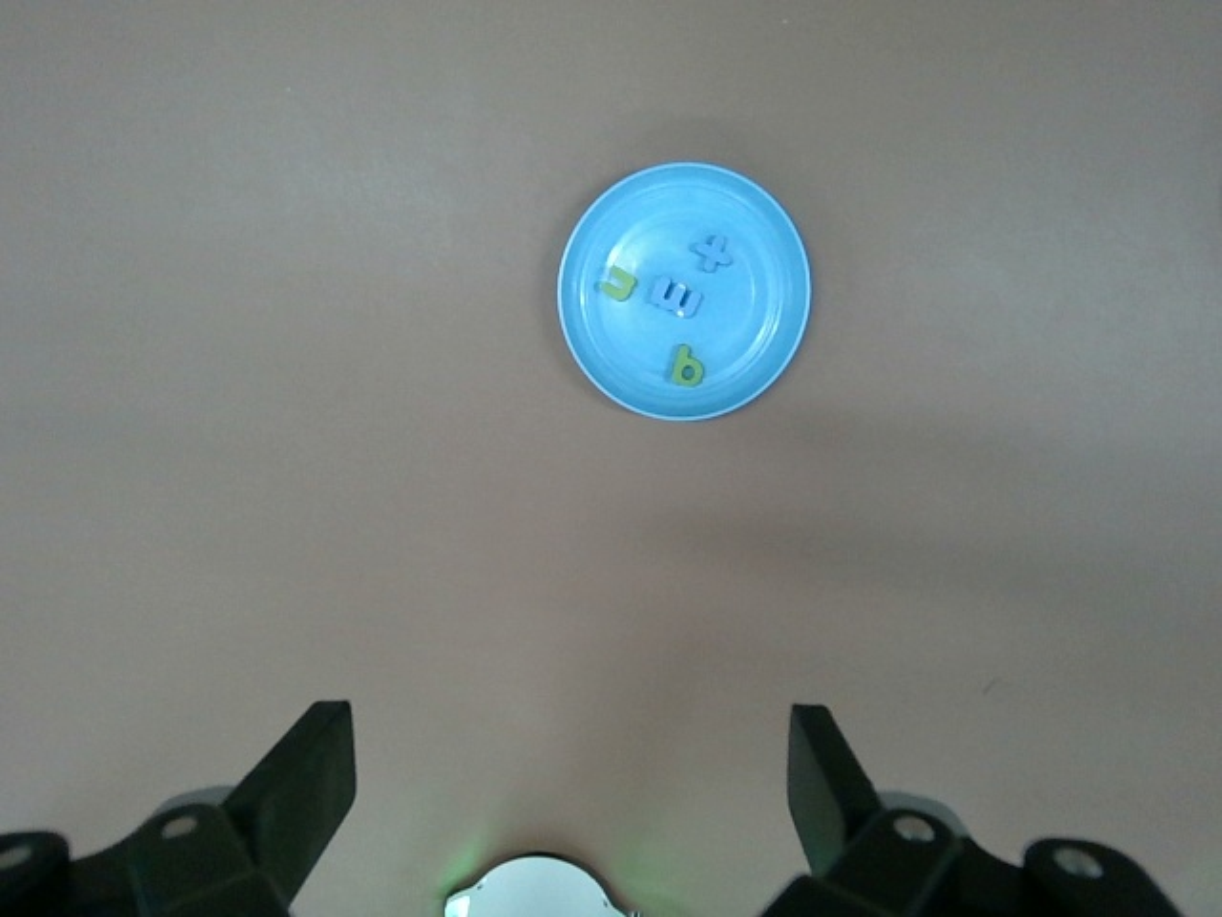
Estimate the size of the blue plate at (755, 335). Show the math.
Actual size: about 20.1 cm
Opposite edges: (684, 163), (684, 421)
Apparent size = 421 - 163 = 258 px
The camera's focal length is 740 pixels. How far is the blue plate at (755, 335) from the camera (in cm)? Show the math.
Distance from the camera = focal length * actual size / apparent size = 740 * 20.1 / 258 = 57.7 cm
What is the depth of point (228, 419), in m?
0.636
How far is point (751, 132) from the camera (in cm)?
58.2
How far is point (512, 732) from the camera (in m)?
0.702
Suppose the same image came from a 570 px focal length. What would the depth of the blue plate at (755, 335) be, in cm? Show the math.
Distance from the camera = focal length * actual size / apparent size = 570 * 20.1 / 258 = 44.4 cm
